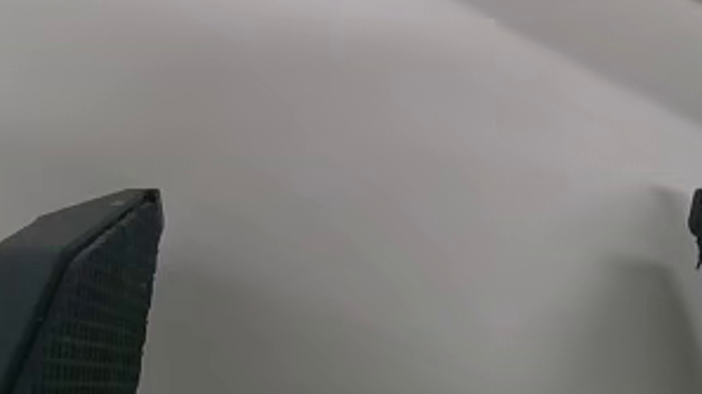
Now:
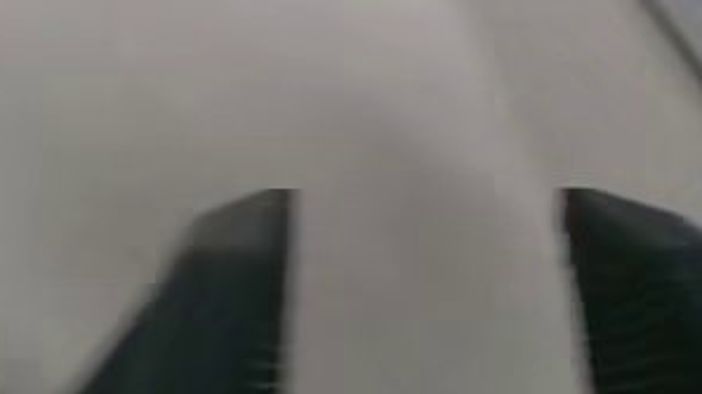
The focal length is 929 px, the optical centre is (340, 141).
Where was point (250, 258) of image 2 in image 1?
on the gripper
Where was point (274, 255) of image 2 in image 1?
on the gripper
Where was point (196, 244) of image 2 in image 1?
on the gripper
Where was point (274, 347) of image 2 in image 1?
on the gripper
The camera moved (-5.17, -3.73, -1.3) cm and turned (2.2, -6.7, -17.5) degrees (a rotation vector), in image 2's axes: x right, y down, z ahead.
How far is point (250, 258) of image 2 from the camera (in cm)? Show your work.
Match in image 1: it moves with the camera, so can't triangulate
Estimated depth ≈ 7.9 cm
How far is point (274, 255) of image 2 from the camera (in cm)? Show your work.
Match in image 1: it moves with the camera, so can't triangulate
Estimated depth ≈ 8.0 cm
